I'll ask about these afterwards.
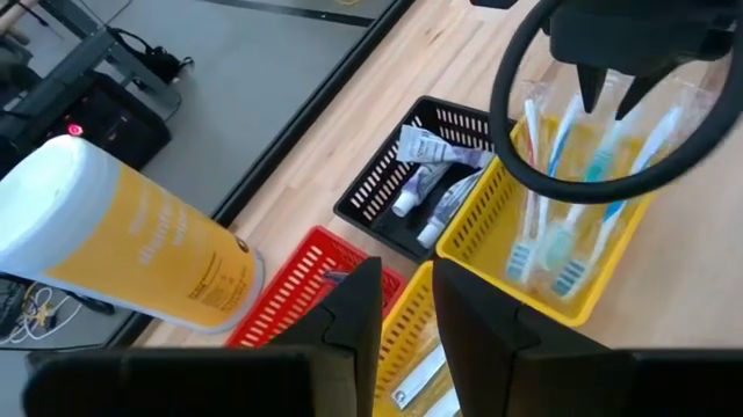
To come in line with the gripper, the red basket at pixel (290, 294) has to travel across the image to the right.
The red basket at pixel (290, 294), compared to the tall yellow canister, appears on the right side in the image.
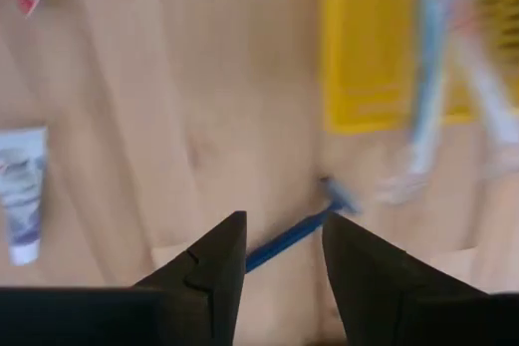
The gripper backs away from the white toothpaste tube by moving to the right.
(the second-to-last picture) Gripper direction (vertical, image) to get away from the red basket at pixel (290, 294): up.
